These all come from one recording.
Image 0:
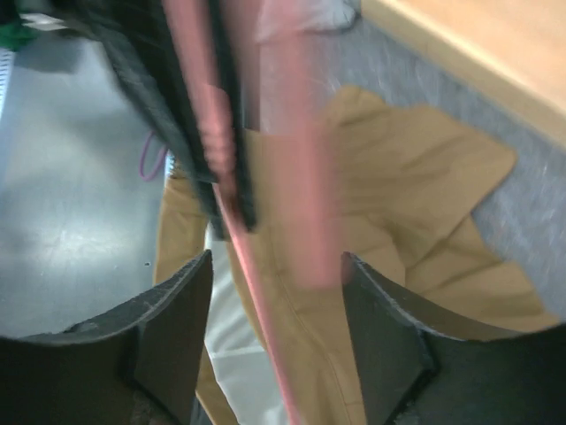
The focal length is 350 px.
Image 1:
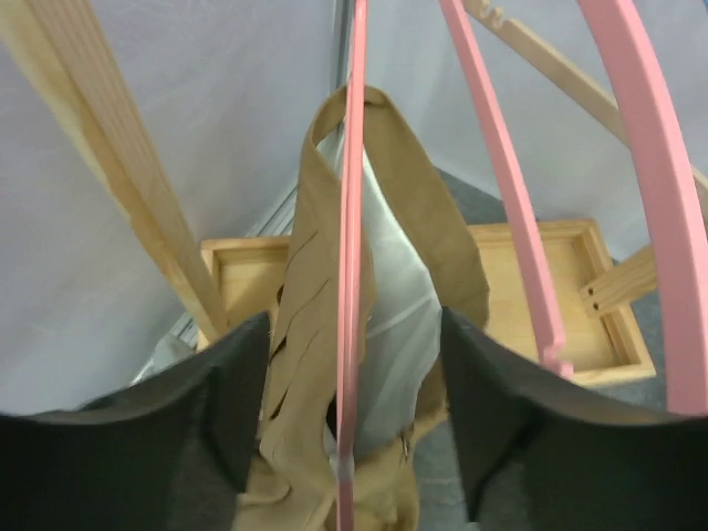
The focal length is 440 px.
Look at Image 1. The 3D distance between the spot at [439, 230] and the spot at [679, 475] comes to 274 millimetres.
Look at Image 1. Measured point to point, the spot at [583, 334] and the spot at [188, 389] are 643 millimetres apart.
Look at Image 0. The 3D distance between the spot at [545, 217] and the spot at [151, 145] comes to 567 millimetres.
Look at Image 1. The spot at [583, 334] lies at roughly 614 millimetres from the camera.
